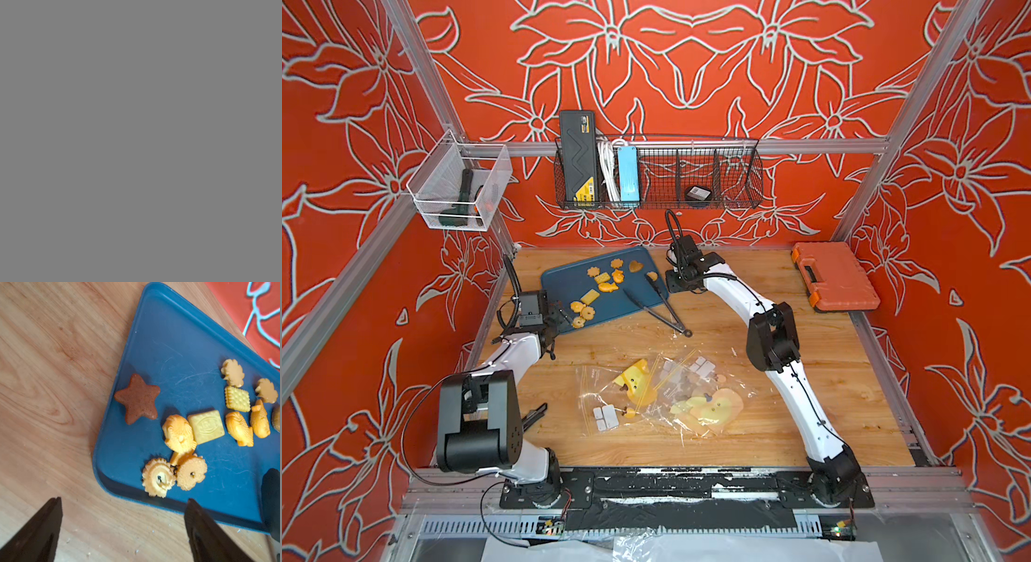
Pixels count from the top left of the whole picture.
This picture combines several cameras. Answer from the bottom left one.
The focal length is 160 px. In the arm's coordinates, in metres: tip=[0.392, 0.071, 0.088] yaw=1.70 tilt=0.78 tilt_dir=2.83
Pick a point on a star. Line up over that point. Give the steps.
Star: pixel (136, 398)
Going straight down, the gripper lands at: (99, 488)
Error right in the image ≈ 0.034 m
Error up in the image ≈ 0.083 m
Image right, in the arm's axes = (cos(yaw), sin(yaw)) = (cos(1.70), sin(1.70)) = (-0.129, 0.992)
Image up, in the arm's axes = (-sin(yaw), cos(yaw)) = (-0.992, -0.129)
Move = error right × image right + error up × image up = 0.034 × (-0.129, 0.992) + 0.083 × (-0.992, -0.129) = (-0.087, 0.023) m
New position = tip + move = (0.392, 0.071) + (-0.087, 0.023) = (0.305, 0.094) m
Length of the move = √((-0.087)² + 0.023²) = 0.090 m
Lined up before the move (within 0.02 m)? 0.090 ≥ 0.02, so no
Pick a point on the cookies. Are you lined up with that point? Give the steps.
Cookies: pixel (206, 427)
Going straight down, the gripper lands at: (99, 488)
Error right in the image ≈ 0.140 m
Error up in the image ≈ 0.061 m
Image right, in the arm's axes = (cos(yaw), sin(yaw)) = (cos(1.70), sin(1.70)) = (-0.129, 0.992)
Image up, in the arm's axes = (-sin(yaw), cos(yaw)) = (-0.992, -0.129)
Move = error right × image right + error up × image up = 0.140 × (-0.129, 0.992) + 0.061 × (-0.992, -0.129) = (-0.079, 0.131) m
New position = tip + move = (0.392, 0.071) + (-0.079, 0.131) = (0.313, 0.202) m
Length of the move = √((-0.079)² + 0.131²) = 0.153 m
Lined up (within 0.02 m)? 0.153 ≥ 0.02, so no
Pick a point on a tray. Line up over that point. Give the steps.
Tray: pixel (176, 343)
Going straight down, the gripper lands at: (99, 488)
Error right in the image ≈ 0.109 m
Error up in the image ≈ 0.176 m
Image right, in the arm's axes = (cos(yaw), sin(yaw)) = (cos(1.70), sin(1.70)) = (-0.129, 0.992)
Image up, in the arm's axes = (-sin(yaw), cos(yaw)) = (-0.992, -0.129)
Move = error right × image right + error up × image up = 0.109 × (-0.129, 0.992) + 0.176 × (-0.992, -0.129) = (-0.189, 0.085) m
New position = tip + move = (0.392, 0.071) + (-0.189, 0.085) = (0.203, 0.156) m
Length of the move = √((-0.189)² + 0.085²) = 0.207 m
Lined up before the move (within 0.02 m)? 0.207 ≥ 0.02, so no
